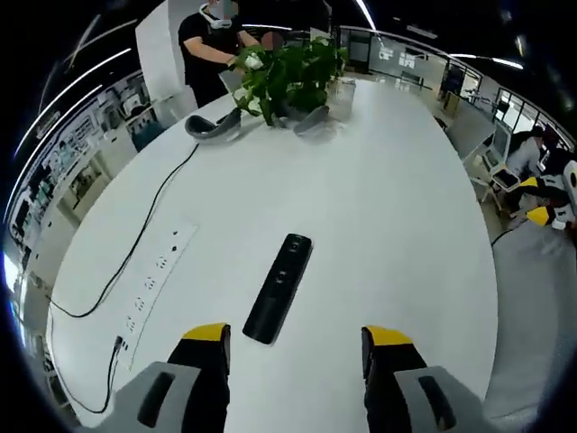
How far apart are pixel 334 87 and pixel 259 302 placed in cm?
56.8

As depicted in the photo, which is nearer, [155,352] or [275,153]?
[155,352]

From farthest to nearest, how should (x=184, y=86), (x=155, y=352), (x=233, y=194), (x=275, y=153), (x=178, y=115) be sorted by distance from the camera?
(x=178, y=115) → (x=184, y=86) → (x=275, y=153) → (x=233, y=194) → (x=155, y=352)

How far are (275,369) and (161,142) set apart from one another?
803 millimetres

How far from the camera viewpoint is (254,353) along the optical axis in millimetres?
190

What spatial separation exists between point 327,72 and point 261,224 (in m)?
0.463

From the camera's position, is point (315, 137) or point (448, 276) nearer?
point (448, 276)

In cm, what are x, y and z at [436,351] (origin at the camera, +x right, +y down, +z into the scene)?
(18.7, 16.2, 16.6)

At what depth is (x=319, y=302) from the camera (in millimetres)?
224

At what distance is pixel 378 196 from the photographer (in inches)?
12.64

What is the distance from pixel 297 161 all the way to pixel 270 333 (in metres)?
0.329

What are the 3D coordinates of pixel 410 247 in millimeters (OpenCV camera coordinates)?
(175, 25, 258)

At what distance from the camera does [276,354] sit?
0.188 meters

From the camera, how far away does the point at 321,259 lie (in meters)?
0.257

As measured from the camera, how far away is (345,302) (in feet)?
0.726

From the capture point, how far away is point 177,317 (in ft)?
0.694

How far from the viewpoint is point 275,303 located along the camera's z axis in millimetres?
216

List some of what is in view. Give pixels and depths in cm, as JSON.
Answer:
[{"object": "remote", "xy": [278, 289], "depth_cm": 22.6}, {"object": "worktop", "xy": [388, 207], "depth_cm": 30.5}]
